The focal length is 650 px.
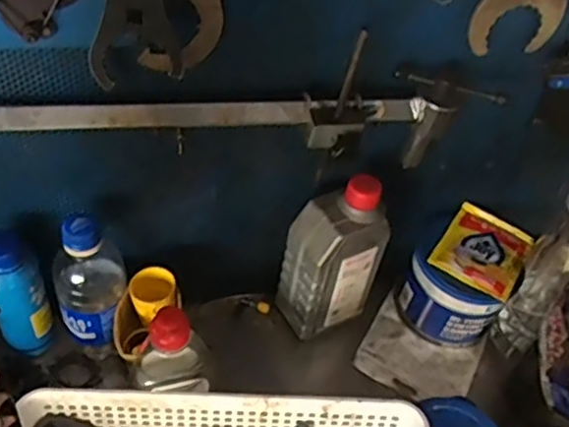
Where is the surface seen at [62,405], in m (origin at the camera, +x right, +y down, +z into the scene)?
(-0.182, 0.158, 0.524)

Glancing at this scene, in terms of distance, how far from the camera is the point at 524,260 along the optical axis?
2.144 ft

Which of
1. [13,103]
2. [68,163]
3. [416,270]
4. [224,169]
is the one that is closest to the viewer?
[13,103]

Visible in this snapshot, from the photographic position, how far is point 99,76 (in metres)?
0.45

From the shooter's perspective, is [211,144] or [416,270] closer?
[211,144]

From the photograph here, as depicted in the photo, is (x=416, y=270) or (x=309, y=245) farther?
(x=416, y=270)

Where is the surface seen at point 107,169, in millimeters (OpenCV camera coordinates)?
(-149, -37, 540)

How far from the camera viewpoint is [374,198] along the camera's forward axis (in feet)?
1.86

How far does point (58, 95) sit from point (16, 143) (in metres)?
0.07

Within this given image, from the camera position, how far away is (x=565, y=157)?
0.62 m

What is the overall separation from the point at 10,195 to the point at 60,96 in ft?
0.36

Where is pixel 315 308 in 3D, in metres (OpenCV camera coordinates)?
(0.030, 0.090, 0.619)

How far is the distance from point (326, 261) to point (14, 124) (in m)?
0.28

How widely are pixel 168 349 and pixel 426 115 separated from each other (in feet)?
0.92

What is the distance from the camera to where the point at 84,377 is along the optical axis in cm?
60.5

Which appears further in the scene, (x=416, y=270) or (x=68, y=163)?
(x=416, y=270)

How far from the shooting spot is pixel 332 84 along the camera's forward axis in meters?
0.53

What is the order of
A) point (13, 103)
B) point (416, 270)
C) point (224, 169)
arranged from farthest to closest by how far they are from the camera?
point (416, 270) → point (224, 169) → point (13, 103)

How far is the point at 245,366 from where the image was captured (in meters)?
0.68

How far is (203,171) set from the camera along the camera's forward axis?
568 millimetres

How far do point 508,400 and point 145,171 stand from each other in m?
0.41

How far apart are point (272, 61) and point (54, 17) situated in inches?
6.51

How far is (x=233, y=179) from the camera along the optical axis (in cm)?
59.2
